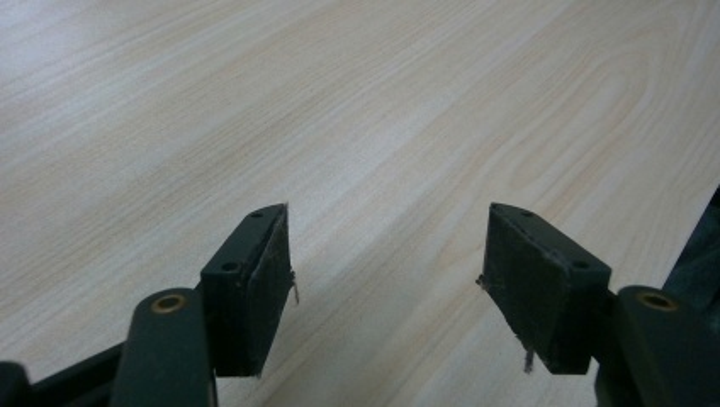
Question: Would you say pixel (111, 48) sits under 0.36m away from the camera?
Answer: Yes.

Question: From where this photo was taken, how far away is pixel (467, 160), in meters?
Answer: About 0.155m.

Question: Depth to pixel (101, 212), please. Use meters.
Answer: About 0.124m.

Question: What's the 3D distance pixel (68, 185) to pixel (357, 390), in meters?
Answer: About 0.119m.

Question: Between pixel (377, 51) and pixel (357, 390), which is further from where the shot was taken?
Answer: Pixel (377, 51).

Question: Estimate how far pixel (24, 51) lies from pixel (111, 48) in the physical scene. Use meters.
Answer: About 0.031m.

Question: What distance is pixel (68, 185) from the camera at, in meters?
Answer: About 0.127m.

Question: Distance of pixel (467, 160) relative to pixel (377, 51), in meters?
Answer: About 0.069m.

